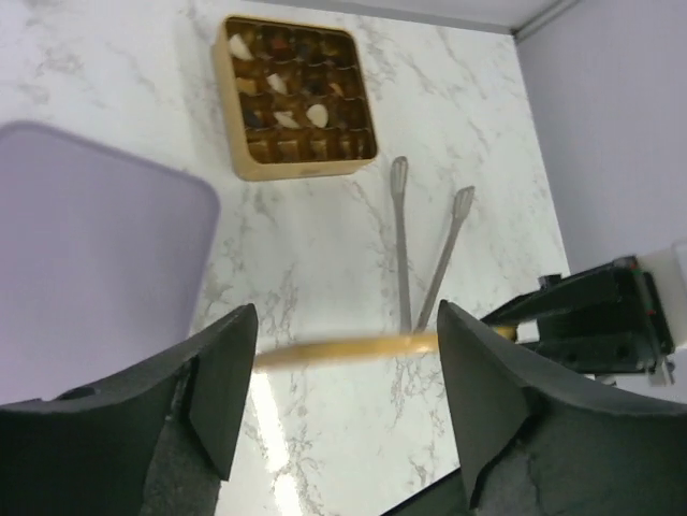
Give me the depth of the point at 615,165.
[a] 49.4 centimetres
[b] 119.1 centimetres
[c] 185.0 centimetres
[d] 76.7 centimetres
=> [d]
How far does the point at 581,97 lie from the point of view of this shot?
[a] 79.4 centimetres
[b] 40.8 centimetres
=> [a]
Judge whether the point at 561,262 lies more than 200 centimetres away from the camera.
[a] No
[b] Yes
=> [a]
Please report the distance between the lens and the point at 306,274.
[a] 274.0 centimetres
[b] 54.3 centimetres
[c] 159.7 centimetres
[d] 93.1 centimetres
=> [b]
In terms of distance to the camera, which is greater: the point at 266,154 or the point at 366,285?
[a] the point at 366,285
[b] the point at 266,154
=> [a]
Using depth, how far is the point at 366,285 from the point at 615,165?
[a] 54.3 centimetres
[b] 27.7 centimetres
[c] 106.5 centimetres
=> [a]
